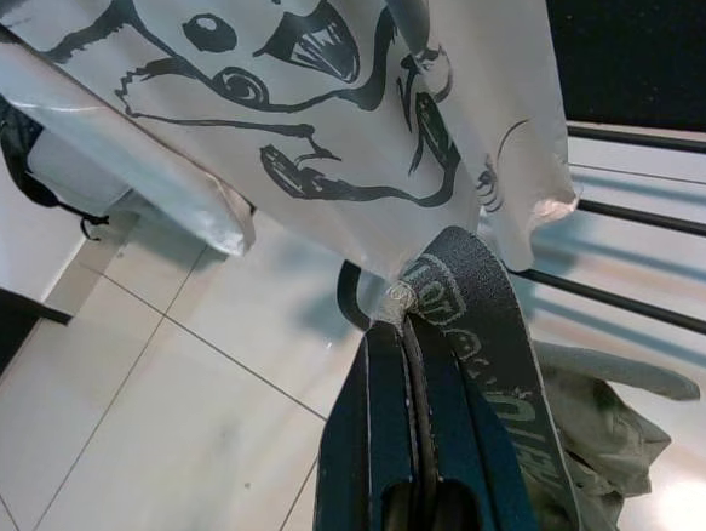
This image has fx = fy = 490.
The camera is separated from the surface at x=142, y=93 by 38.8 centimetres.
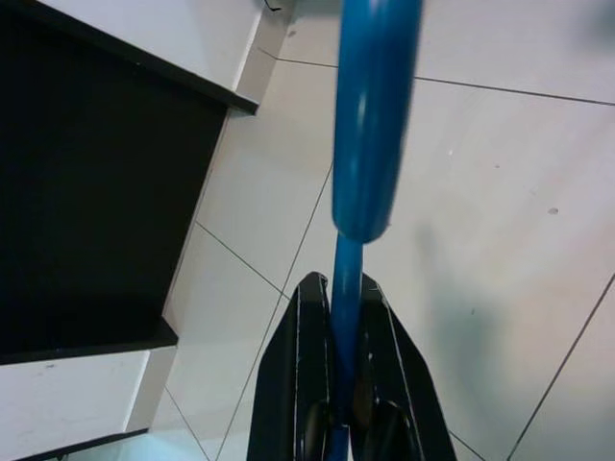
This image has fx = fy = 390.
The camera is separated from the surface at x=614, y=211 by 54.8 centimetres.
